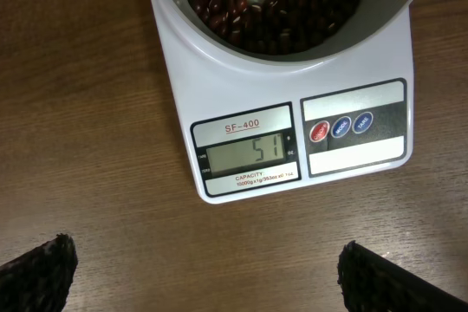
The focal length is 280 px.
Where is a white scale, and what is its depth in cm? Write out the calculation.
Position in the image: (302, 126)
Opposite edges: (175, 101), (412, 101)
Span in the image = 412 - 175 = 237 px
Actual span ≈ 15.5 cm
Distance from the camera = focal length × actual span / span in the image = 280 × 15.5 / 237 = 18.3 cm
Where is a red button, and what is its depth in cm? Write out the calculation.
Position in the image: (321, 129)
Opposite edges: (311, 140), (328, 123)
Span in the image = √((328 - 311)² + (140 - 123)²) = 24 px
Actual span ≈ 1.6 cm
Distance from the camera = focal length × actual span / span in the image = 280 × 1.6 / 24 = 18.7 cm
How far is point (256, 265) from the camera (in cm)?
22.9
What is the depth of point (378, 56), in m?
0.175
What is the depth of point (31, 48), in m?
0.202
